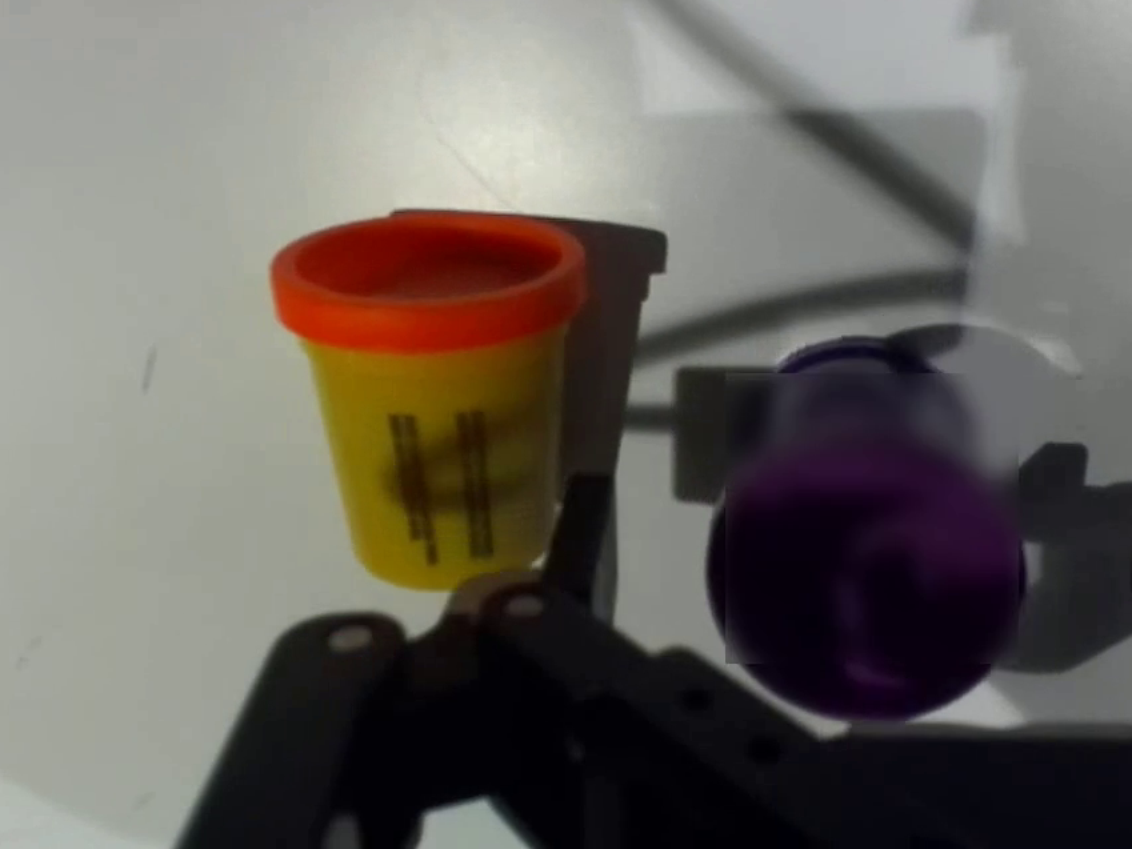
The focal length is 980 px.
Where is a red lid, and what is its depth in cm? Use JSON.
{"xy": [410, 280], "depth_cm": 17.6}
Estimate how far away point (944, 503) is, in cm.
13.8
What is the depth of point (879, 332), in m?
0.19
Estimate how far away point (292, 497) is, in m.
0.21
